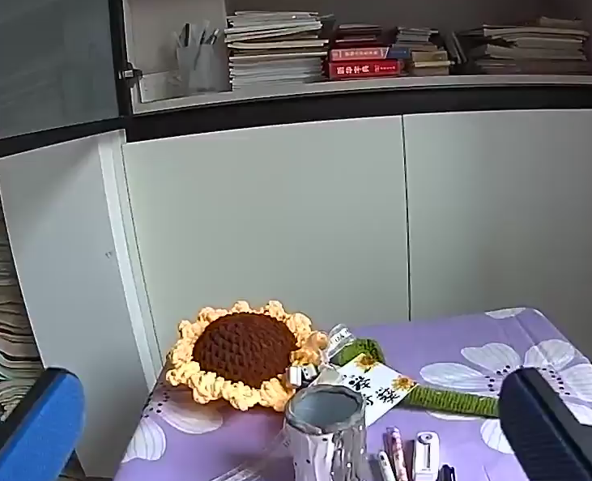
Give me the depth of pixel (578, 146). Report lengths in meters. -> 0.900 m.
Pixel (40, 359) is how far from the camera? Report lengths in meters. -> 1.048 m.
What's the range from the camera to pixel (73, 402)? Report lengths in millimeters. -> 104 mm.
